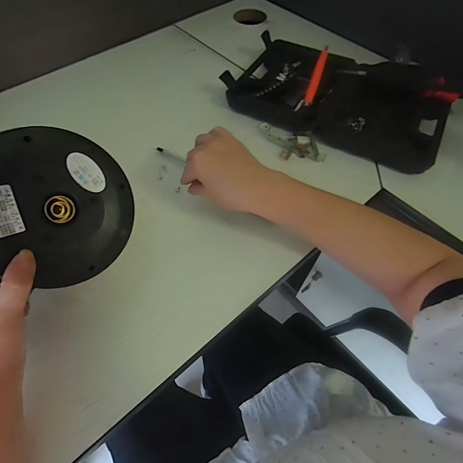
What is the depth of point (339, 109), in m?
0.46
